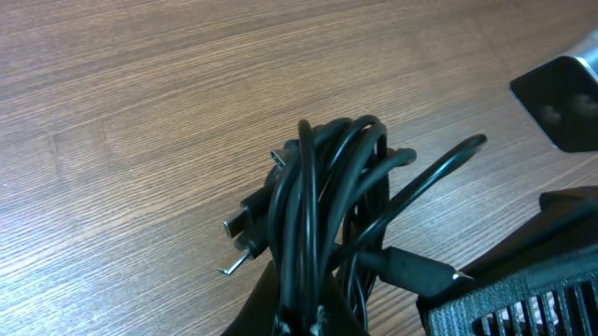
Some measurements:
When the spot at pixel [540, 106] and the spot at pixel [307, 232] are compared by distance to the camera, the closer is the spot at pixel [307, 232].
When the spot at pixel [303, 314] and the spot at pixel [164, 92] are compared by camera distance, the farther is the spot at pixel [164, 92].
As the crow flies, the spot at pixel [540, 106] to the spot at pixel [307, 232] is 11.5 centimetres.
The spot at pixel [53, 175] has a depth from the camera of 23.7 centimetres.
